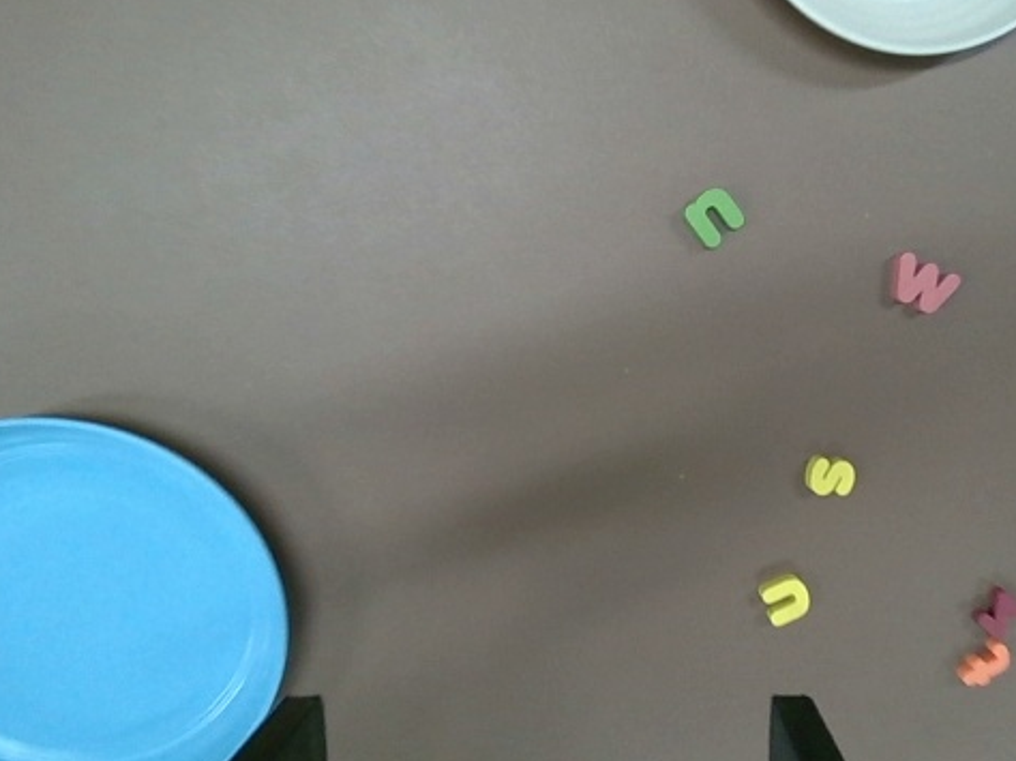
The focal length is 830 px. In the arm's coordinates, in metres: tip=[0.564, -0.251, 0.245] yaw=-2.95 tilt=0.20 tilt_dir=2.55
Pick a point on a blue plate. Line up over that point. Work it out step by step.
Blue plate: at (101, 620)
Spot straight below the gripper: (504, 418)
Offset right in the image ≈ -0.193 m
Offset up in the image ≈ -0.085 m
Image right, in the arm's axes = (cos(yaw), sin(yaw)) = (cos(-2.95), sin(-2.95)) = (-0.982, -0.190)
Image up, in the arm's axes = (-sin(yaw), cos(yaw)) = (0.190, -0.982)
Move = offset right × image right + offset up × image up = -0.193 × (-0.982, -0.190) + (-0.085) × (0.190, -0.982) = (0.173, 0.120) m
Target = tip + move = (0.564, -0.251) + (0.173, 0.120) = (0.737, -0.131) m
Length of the move = √(0.173² + 0.120²) = 0.211 m
Lined up to begin with (within 0.02 m)? 0.211 ≥ 0.02, so no
